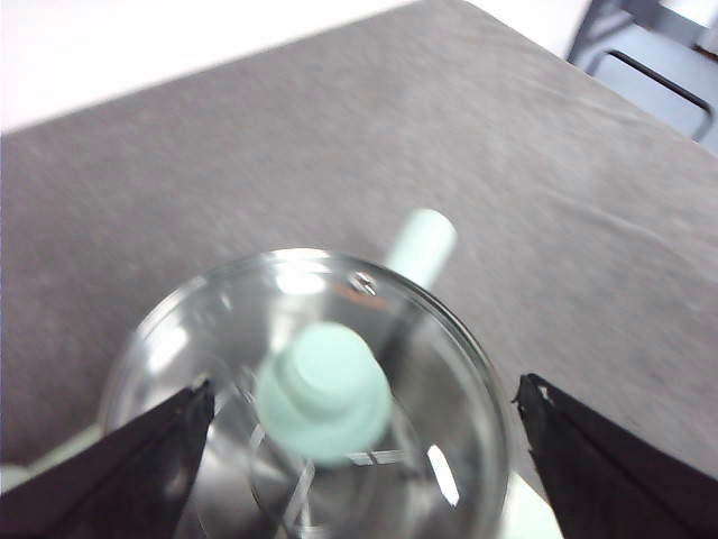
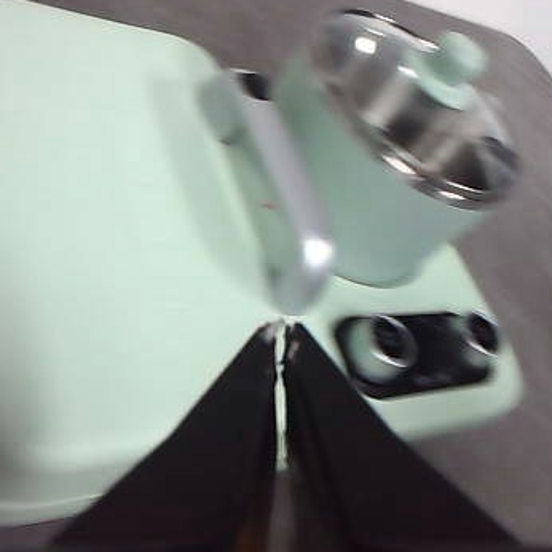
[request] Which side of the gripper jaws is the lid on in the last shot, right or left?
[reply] Right
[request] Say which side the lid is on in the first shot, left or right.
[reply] Left
